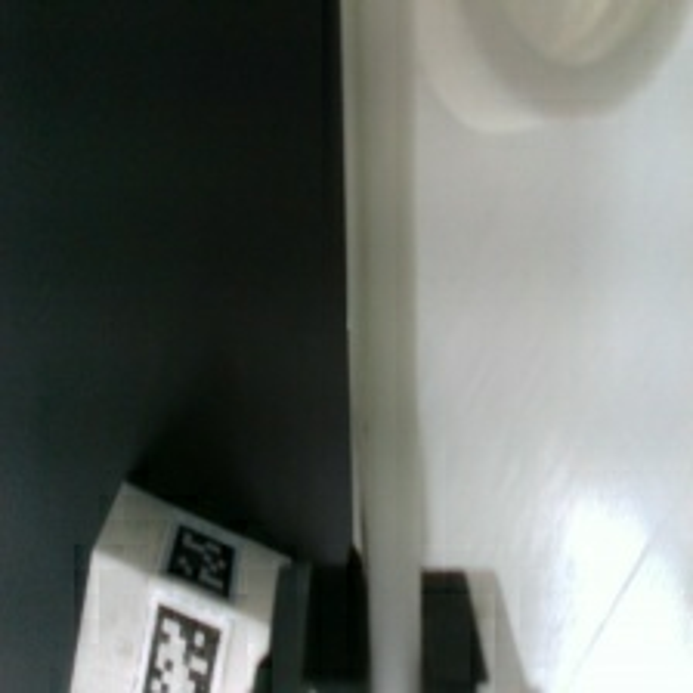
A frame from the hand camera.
Checking the spot at (x=301, y=273) against the spot at (x=654, y=286), the farther from the camera turns out to be the spot at (x=301, y=273).
A straight line from the spot at (x=239, y=317) to the spot at (x=301, y=273) would be 2.4 centimeters long.
The photo places the spot at (x=29, y=119) at a depth of 15.9 centimeters.
The 3D distance between the spot at (x=29, y=119) and the spot at (x=481, y=564) comes to 16.6 centimeters.
Measured point to point, the spot at (x=654, y=286) and the spot at (x=153, y=406) are 16.6 centimeters apart.
